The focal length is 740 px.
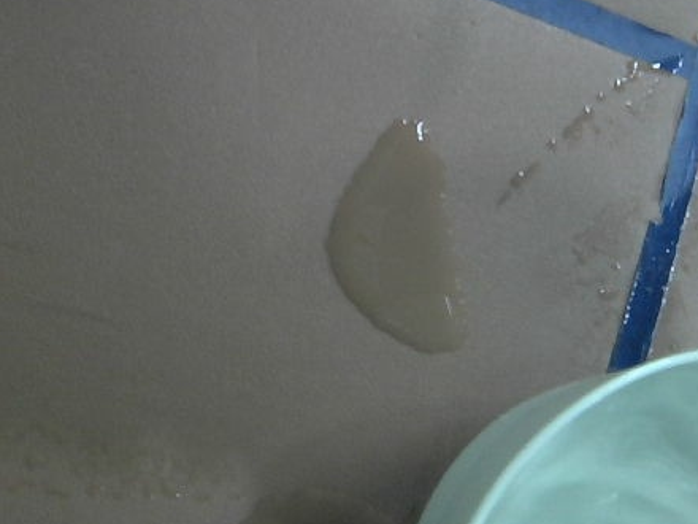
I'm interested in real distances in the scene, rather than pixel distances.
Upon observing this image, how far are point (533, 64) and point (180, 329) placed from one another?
0.11m

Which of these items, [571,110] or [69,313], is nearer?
[69,313]

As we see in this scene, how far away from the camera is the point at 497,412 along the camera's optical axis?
194 mm

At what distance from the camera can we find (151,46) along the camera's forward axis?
0.17m

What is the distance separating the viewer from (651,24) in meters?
0.20

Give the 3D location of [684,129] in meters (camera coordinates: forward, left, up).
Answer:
(0.203, -0.093, 0.037)

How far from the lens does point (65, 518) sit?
0.17m

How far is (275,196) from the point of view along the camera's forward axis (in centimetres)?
18.0

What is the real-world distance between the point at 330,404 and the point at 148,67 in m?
0.09

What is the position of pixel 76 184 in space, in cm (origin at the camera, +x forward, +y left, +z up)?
(17.1, 6.3, 1.8)

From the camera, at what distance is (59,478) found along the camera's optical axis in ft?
0.56

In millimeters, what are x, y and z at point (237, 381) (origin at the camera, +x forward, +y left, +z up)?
(180, 27, -29)

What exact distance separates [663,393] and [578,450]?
25mm

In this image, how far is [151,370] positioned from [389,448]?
6.2 cm

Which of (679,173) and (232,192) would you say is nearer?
(232,192)

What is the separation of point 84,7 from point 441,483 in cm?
14.2

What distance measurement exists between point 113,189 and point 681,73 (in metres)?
0.15

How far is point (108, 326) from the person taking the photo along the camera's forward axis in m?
0.17

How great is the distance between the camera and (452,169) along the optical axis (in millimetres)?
189

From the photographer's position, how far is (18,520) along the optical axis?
0.17m

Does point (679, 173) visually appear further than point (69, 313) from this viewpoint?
Yes
